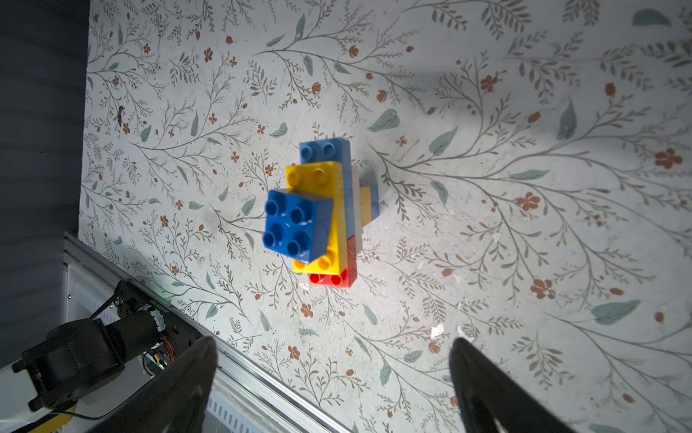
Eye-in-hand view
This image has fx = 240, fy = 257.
1. Wrist camera view: which way, up or down, to aim the gripper at the yellow brick at column 318, row 178?
up
2. Is the yellow brick at column 318, row 178 further left than the gripper is? True or false?
true
3. Using the camera on the wrist, should the hand be nudged up or down to point right at the blue block at column 299, row 212?
up
4. what's the side-to-side gap from the fingers to the blue block at column 299, row 212
In inches, please.
left 0.8 inches
